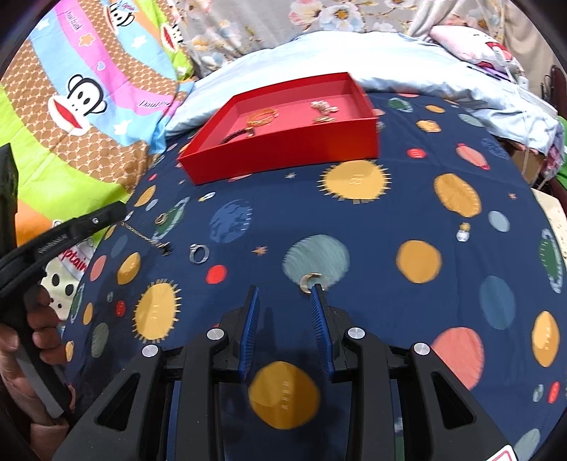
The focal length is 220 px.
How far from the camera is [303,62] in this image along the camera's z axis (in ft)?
1.624

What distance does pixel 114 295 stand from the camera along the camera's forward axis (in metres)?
0.208

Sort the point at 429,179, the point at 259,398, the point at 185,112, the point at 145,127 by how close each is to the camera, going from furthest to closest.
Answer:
the point at 185,112 → the point at 145,127 → the point at 429,179 → the point at 259,398

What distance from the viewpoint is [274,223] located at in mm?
200

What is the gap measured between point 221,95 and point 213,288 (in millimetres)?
494

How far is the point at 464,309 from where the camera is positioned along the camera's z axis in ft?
0.352

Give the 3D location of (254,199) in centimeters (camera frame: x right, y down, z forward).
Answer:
(-3.1, -4.0, 22.6)

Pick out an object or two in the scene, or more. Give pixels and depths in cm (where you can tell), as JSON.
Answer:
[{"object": "silver ring", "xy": [198, 254]}, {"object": "chain", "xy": [145, 238]}, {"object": "gold earring", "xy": [308, 281]}, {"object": "navy planet-print bedspread", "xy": [425, 213], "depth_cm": 16.0}]

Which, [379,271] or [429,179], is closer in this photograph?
[379,271]

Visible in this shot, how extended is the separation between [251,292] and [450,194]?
194mm

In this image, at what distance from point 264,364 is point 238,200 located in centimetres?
16.7

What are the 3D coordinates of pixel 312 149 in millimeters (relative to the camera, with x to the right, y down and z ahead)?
(29, -93, 218)

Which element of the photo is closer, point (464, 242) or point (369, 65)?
point (464, 242)

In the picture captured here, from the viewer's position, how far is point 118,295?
206mm

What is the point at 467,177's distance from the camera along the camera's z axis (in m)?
0.166

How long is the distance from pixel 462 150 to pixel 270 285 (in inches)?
10.86

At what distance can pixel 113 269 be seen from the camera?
0.778 ft

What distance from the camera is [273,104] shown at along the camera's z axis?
38.3 cm
